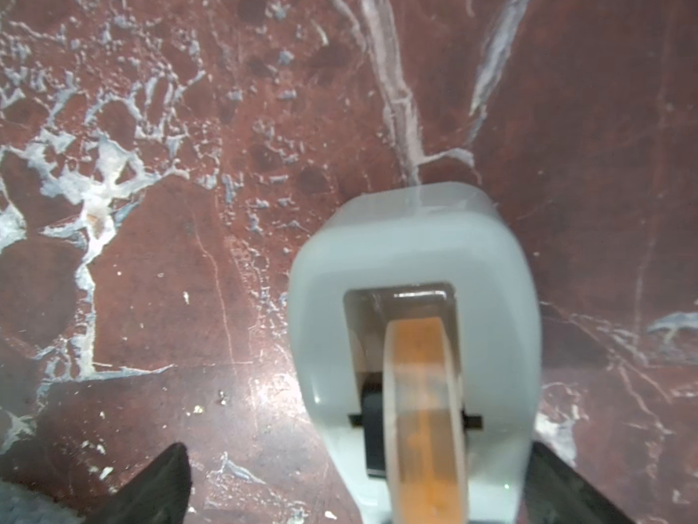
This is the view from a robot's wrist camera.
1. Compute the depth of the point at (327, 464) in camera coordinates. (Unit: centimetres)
14.3
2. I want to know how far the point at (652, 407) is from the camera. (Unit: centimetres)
10.8
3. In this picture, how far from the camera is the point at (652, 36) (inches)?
3.4
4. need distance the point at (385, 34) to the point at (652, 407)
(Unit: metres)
0.141
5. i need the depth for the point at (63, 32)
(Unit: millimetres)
123
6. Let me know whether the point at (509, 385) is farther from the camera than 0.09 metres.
no
